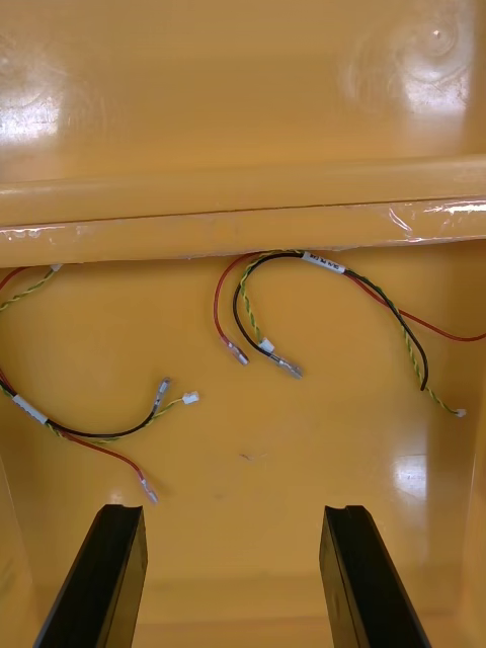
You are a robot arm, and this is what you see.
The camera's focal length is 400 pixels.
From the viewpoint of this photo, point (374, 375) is 0.237 meters away.
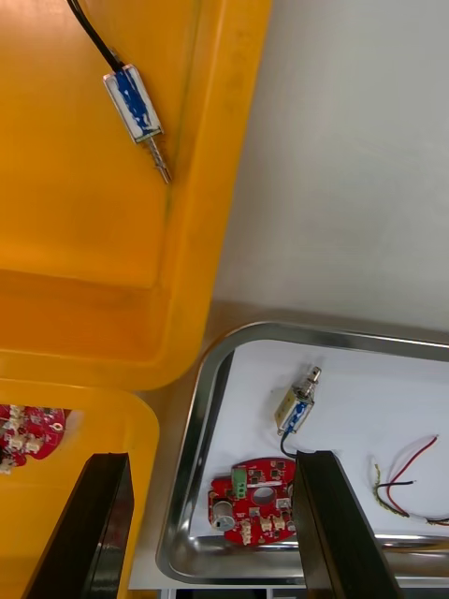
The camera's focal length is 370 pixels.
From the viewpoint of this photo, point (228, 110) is 0.122 meters away.
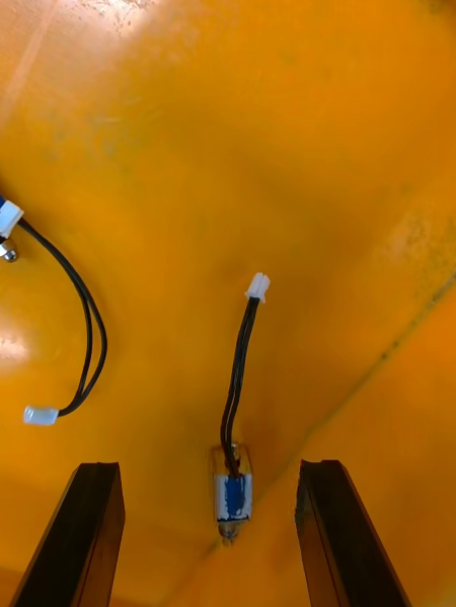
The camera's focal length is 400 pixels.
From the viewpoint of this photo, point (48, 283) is 0.124 meters away.
